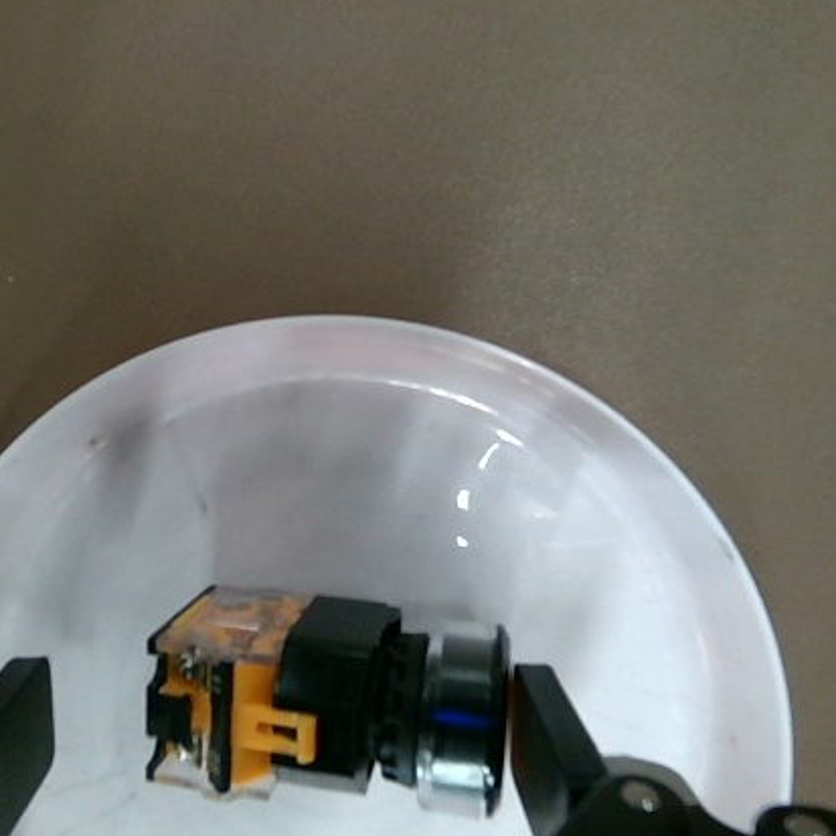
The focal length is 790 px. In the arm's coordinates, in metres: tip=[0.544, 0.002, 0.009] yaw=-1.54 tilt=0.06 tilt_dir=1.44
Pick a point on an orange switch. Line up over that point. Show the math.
Orange switch: pixel (332, 709)
Spot straight below the gripper: (289, 683)
Offset right in the image ≈ 0.010 m
Offset up in the image ≈ 0.007 m, after correcting for the viewing angle (in raw pixels, the point is below the landing spot)
Image right, in the arm's axes = (cos(yaw), sin(yaw)) = (cos(-1.54), sin(-1.54)) = (0.031, -1.000)
Image up, in the arm's axes = (-sin(yaw), cos(yaw)) = (1.000, 0.031)
Move = offset right * image right + offset up * image up = 0.010 * (0.031, -1.000) + 0.007 * (1.000, 0.031) = (0.007, -0.010) m
Goal = tip + move = (0.544, 0.002) + (0.007, -0.010) = (0.551, -0.008) m
Length of the move = sqrt(0.007^2 + (-0.010)^2) = 0.012 m
Lined up to begin with (within 0.02 m)? 0.012 < 0.02, so yes
